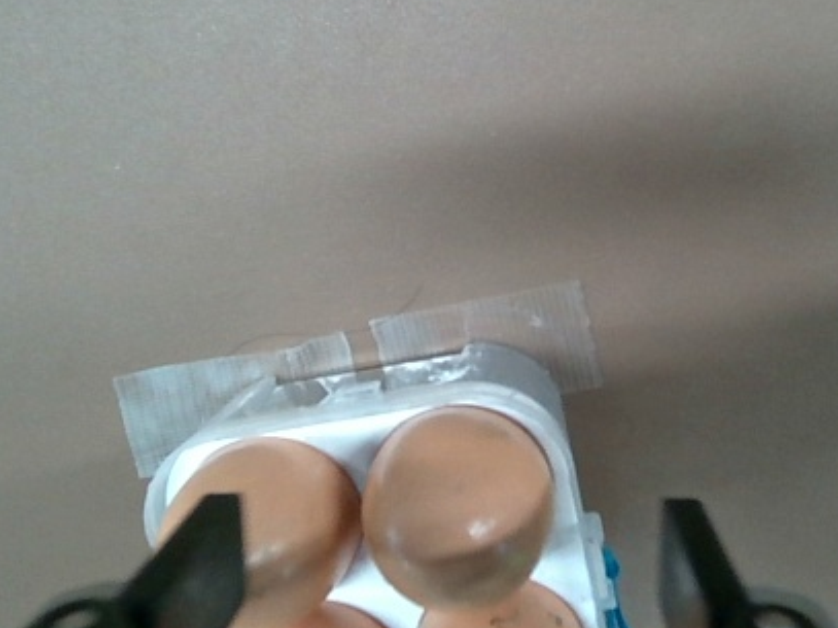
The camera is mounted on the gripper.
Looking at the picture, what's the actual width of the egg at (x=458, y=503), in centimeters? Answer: 4.2
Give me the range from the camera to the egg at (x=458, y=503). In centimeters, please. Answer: 17.0
